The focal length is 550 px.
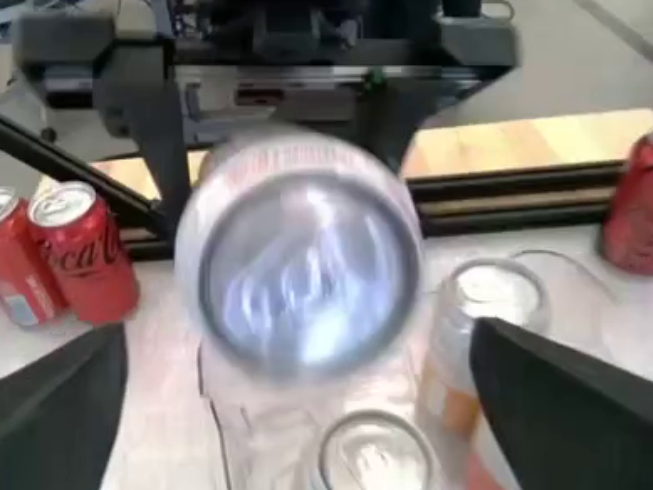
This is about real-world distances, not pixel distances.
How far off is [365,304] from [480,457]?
233mm

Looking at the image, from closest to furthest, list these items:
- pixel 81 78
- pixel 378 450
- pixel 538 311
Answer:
pixel 81 78, pixel 378 450, pixel 538 311

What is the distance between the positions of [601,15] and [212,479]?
10.145ft

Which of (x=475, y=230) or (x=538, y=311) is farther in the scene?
(x=475, y=230)

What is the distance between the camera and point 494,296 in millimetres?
332

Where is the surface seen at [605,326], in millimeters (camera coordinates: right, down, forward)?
(224, 67, 473)

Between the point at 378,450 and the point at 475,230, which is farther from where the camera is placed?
the point at 475,230

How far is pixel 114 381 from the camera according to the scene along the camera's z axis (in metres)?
0.09

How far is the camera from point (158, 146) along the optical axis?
19.5 cm

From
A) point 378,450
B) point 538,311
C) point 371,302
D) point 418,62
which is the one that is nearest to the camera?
point 371,302

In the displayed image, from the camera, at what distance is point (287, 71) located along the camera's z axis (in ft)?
0.66

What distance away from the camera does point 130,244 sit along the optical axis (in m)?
0.53

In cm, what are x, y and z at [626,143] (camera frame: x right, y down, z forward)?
(33.6, -11.5, 66.7)

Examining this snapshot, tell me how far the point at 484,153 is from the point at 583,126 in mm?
133

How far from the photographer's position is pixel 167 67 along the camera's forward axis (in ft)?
0.61

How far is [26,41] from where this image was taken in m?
0.17

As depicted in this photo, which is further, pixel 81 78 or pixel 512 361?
pixel 81 78

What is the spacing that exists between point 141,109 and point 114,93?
0.035 feet

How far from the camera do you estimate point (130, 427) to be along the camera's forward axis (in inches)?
15.75

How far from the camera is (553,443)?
88mm

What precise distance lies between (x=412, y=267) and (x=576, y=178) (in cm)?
50.1

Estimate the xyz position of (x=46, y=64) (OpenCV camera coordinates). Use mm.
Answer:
(-92, -60, 169)

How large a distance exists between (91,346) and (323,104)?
0.15 meters
